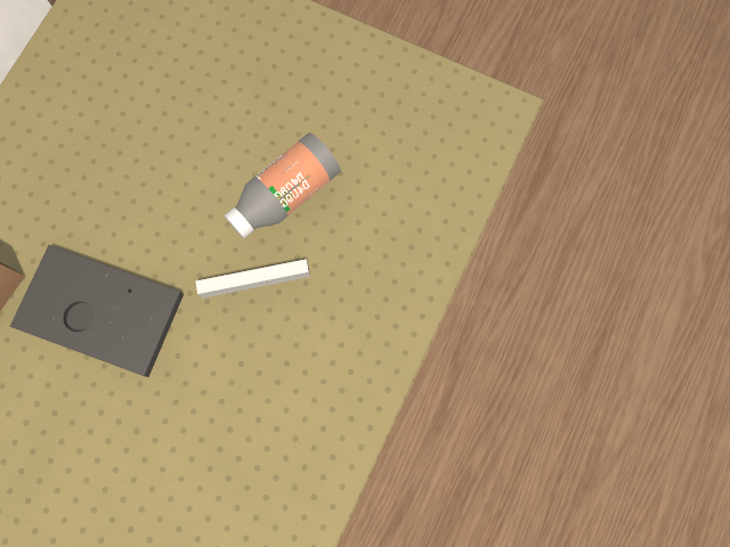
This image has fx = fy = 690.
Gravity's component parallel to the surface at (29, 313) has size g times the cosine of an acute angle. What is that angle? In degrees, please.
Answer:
90 deg
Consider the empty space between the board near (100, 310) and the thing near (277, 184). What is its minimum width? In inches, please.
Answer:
3.2 in
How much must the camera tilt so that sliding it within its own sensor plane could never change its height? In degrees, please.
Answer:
13 deg
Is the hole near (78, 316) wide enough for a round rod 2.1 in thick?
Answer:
No
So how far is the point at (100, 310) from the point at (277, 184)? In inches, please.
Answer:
8.4 in
